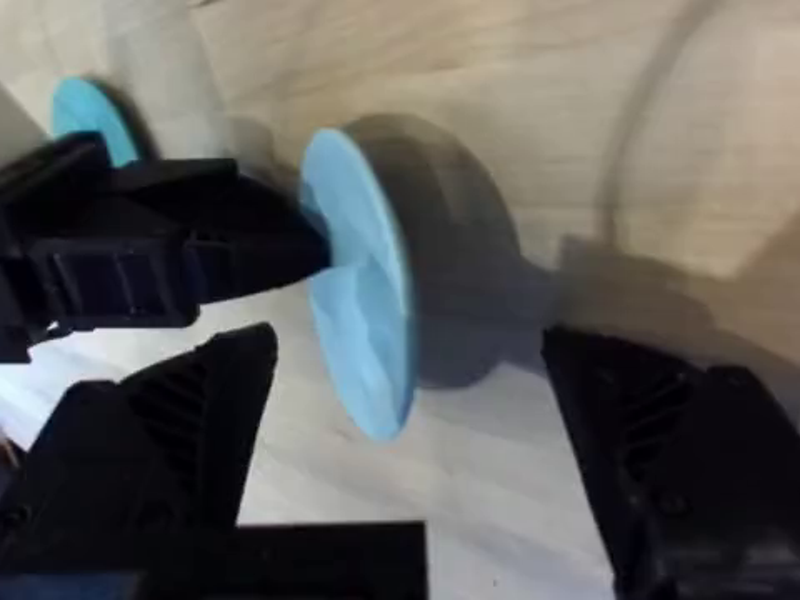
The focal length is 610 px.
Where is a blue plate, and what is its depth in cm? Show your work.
Position in the image: (360, 290)
Edges: (345, 136), (376, 438)
Size in pixels = sqrt((376 - 345)^2 + (438 - 136)^2) = 304 px
Real size: about 10.8 cm
Distance = focal length * real size / size in pixels = 610 * 10.8 / 304 = 21.7 cm
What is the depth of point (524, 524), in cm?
24.7
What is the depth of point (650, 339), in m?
0.184
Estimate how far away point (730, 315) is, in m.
0.166
